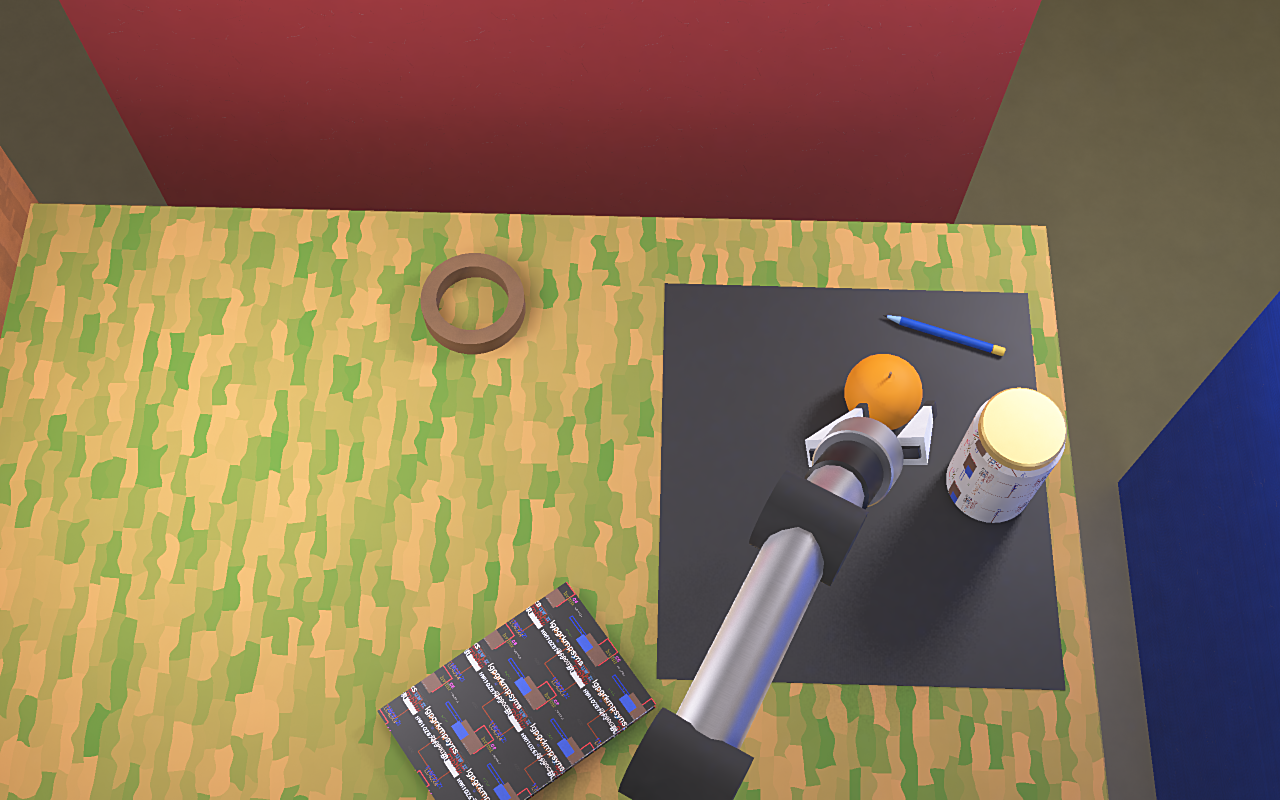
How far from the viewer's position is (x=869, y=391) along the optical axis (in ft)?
4.767

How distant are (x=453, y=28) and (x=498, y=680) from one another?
80.7 centimetres

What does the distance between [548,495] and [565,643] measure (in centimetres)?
15.8

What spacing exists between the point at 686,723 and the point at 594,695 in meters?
0.407

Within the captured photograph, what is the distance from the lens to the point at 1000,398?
1.359 m

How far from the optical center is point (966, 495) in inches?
56.46

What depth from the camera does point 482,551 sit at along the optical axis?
57.10 inches

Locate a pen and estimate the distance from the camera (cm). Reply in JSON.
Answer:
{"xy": [948, 335], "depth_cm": 154.4}

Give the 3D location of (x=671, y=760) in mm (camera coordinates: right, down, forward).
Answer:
(21, 235, 957)

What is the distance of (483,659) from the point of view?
4.561 ft

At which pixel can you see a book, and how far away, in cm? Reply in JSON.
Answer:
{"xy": [518, 705], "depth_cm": 137.2}

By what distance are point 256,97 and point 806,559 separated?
1.143 m

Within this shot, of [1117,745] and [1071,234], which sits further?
[1071,234]

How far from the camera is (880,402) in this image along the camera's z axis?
1.450 metres

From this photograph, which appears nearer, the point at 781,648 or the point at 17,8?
the point at 781,648

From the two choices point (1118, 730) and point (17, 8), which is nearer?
point (1118, 730)

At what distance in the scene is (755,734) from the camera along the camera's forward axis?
137.9cm

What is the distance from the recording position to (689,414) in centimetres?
151.3

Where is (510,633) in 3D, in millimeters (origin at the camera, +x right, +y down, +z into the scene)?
(-124, 223, 1401)
